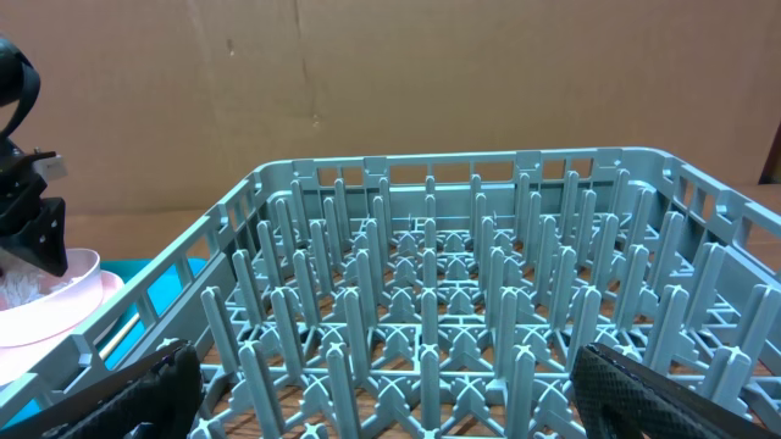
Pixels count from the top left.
**How big is the gap between the gripper tips and the dish rack at 343,257? In m, please.**
0.367 metres

